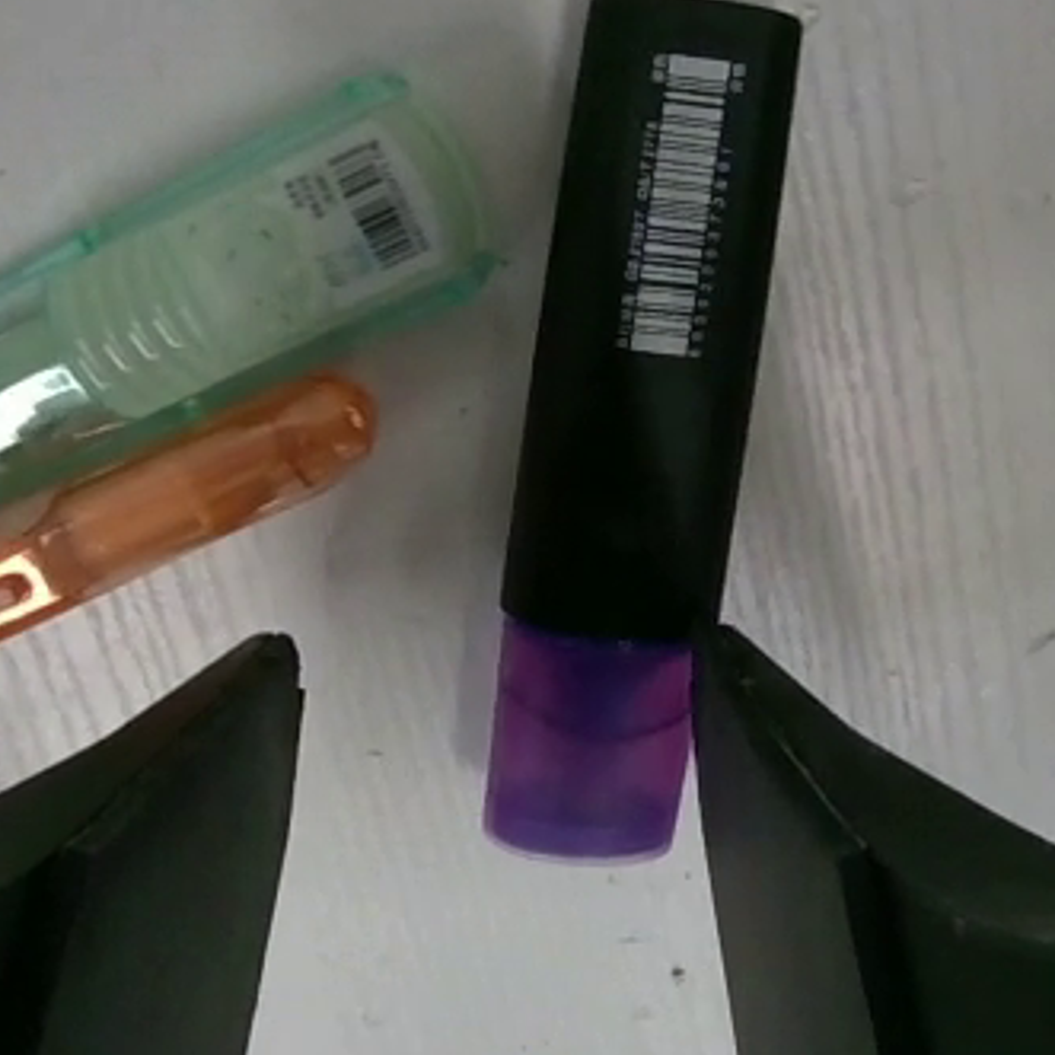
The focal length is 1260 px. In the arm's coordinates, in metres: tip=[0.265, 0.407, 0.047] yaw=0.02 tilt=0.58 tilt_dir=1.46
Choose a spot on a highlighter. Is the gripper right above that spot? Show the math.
Highlighter: at (683, 84)
Where the gripper would land: (492, 636)
Gap right in the image ≈ 0.022 m
Gap up in the image ≈ 0.065 m
Image right, in the arm's axes = (cos(yaw), sin(yaw)) = (cos(0.02), sin(0.02)) = (1.000, 0.020)
Image up, in the arm's axes = (-sin(yaw), cos(yaw)) = (-0.020, 1.000)
Move = gap right × image right + gap up × image up = 0.022 × (1.000, 0.020) + 0.065 × (-0.020, 1.000) = (0.021, 0.065) m
Target = tip + move = (0.265, 0.407) + (0.021, 0.065) = (0.286, 0.472) m
Length of the move = √(0.021² + 0.065²) = 0.068 m
Lined up (within 0.02 m)? 0.068 ≥ 0.02, so no
